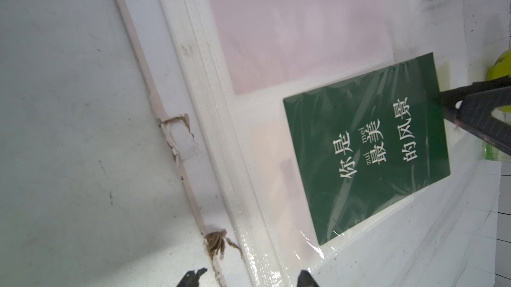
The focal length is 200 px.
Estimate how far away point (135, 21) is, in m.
0.09
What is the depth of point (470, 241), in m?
0.35
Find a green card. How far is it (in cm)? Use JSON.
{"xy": [368, 131], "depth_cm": 15.4}
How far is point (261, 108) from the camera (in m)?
0.12
